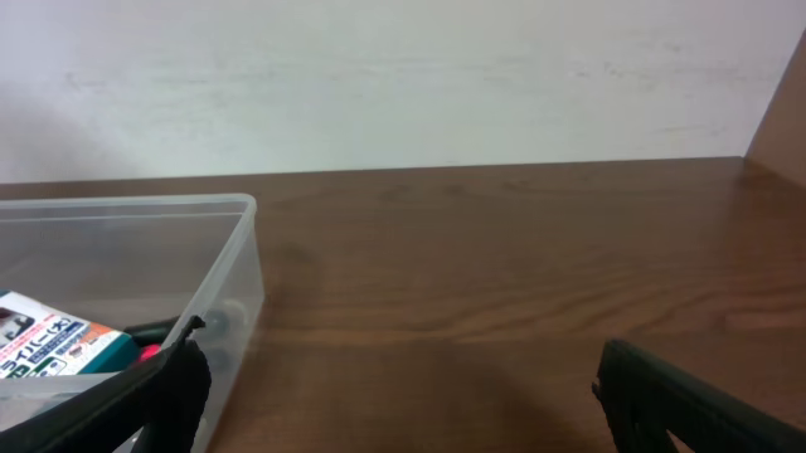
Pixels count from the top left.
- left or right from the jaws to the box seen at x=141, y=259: left
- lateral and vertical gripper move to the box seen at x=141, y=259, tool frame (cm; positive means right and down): -22.9, 10.6
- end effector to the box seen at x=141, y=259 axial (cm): 23.9
